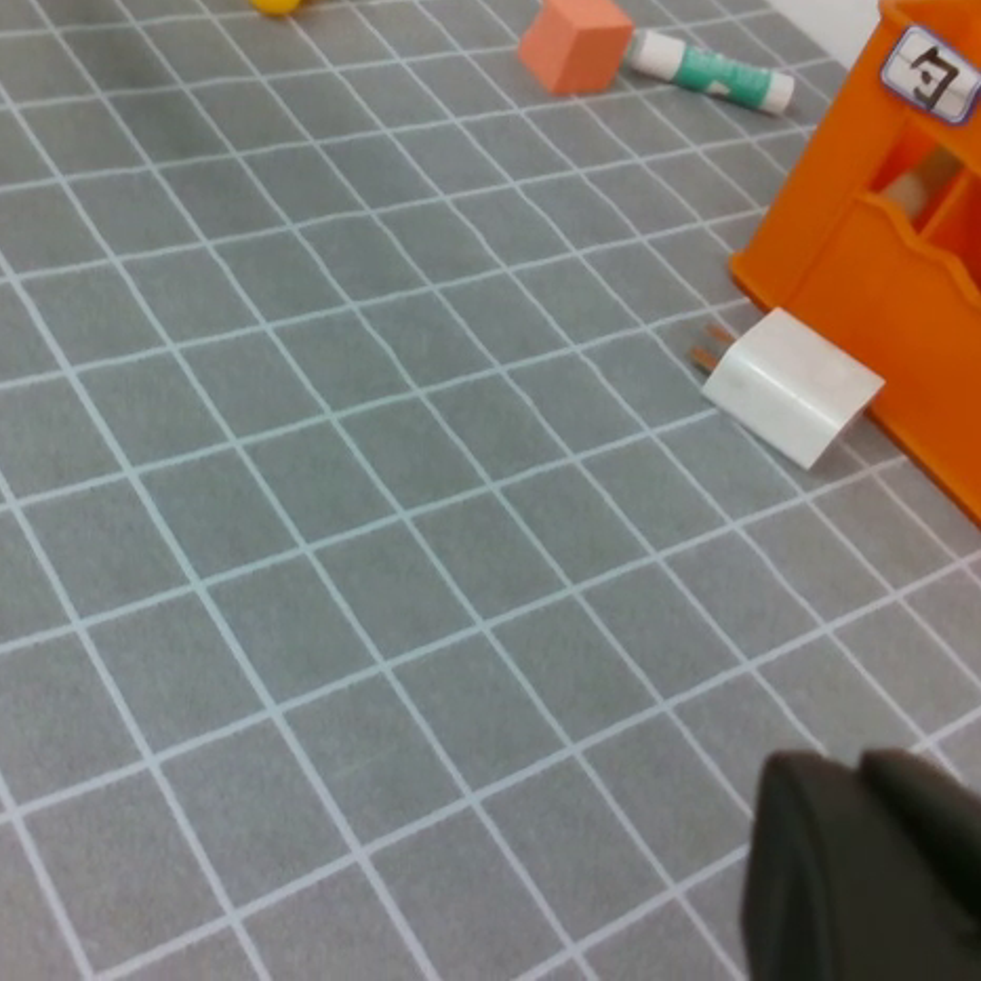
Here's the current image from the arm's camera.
need width of the white plug block
Answer in mm. Number only.
53
What distance is the white plug block from the camera at? Answer in mm. Number only.
496
